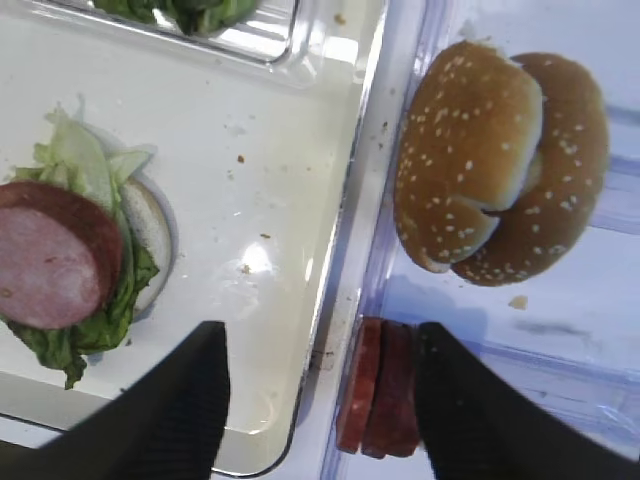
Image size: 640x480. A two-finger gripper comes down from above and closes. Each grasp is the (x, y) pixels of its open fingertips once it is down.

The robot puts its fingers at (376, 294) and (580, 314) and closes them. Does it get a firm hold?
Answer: No

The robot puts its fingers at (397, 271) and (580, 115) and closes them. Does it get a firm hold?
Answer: No

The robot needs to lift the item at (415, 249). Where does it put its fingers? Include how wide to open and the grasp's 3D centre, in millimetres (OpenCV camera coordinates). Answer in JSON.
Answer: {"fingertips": [[378, 151], [607, 195]], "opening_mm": 85, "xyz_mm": [62, -19, 182]}

